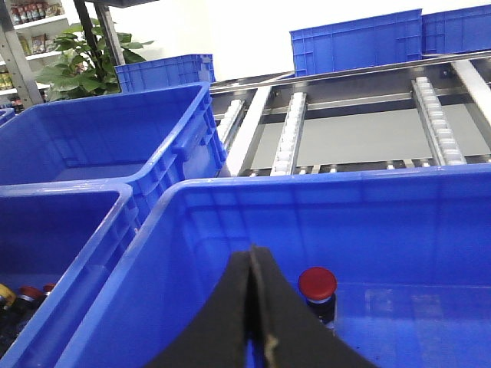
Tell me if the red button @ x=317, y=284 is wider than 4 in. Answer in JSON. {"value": false}
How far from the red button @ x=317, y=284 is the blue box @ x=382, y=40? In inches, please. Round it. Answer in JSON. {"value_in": 45}
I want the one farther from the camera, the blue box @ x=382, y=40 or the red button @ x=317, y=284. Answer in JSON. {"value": "blue box"}
